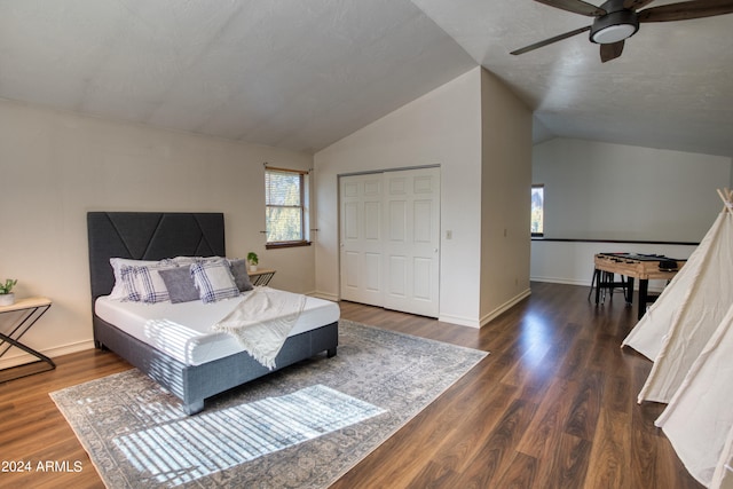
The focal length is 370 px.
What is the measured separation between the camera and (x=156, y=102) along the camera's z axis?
3.75 m

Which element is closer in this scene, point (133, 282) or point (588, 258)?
point (133, 282)

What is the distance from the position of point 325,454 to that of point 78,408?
1.91m

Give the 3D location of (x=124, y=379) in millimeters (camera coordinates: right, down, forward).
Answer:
(-2056, 1147, 3154)

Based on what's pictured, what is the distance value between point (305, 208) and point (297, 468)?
4473 mm

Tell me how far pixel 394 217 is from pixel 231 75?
9.01 feet

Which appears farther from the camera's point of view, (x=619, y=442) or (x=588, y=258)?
(x=588, y=258)

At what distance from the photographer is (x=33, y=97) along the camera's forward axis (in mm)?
3307

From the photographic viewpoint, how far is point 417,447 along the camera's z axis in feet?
7.34

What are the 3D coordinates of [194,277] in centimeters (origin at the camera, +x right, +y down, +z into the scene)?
(-177, 34, 381)

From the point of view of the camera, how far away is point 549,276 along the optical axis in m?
7.69

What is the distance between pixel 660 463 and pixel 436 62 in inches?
153

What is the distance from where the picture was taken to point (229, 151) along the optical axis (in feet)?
16.3

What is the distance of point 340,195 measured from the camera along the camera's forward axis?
5.91m

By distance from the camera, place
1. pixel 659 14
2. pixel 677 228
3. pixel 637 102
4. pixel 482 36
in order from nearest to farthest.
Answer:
1. pixel 659 14
2. pixel 482 36
3. pixel 637 102
4. pixel 677 228

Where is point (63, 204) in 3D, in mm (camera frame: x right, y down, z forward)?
(-2938, -389, 3604)

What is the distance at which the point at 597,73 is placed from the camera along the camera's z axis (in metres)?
3.71

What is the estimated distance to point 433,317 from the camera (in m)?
4.98

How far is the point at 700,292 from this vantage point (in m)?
2.70

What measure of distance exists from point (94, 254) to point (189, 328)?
179cm

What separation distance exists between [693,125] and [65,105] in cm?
722

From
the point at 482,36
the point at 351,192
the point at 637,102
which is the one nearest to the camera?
the point at 482,36

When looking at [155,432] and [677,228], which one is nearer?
[155,432]
